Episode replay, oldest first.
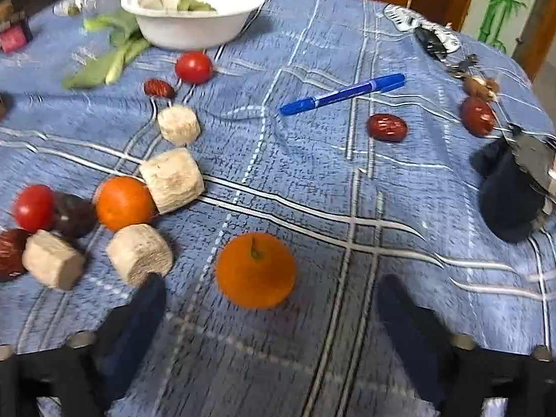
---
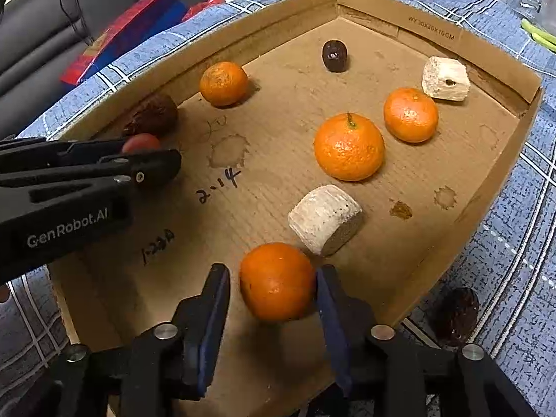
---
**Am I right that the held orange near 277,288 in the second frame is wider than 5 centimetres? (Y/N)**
N

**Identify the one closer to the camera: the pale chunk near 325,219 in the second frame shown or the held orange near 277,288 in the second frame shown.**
The held orange

